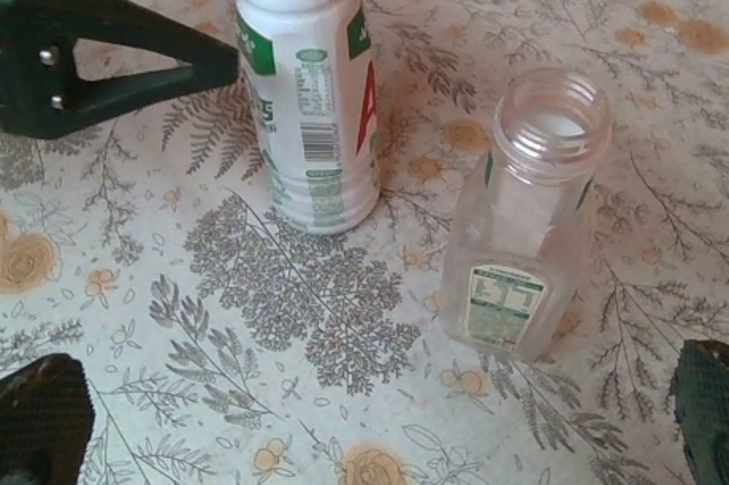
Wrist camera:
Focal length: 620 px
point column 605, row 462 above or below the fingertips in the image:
below
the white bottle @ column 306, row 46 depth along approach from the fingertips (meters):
0.182
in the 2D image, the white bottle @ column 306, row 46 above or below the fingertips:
above
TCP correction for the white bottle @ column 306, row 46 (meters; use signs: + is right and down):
[-0.029, -0.002]
